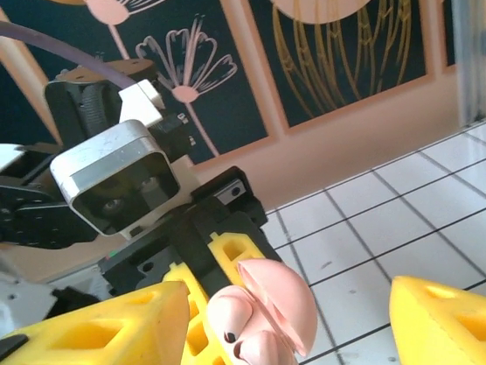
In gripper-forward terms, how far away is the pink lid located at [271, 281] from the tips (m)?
Approx. 0.034 metres.
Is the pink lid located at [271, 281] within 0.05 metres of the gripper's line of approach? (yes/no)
Yes
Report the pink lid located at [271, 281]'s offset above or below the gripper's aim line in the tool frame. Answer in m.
Down 0.027 metres.
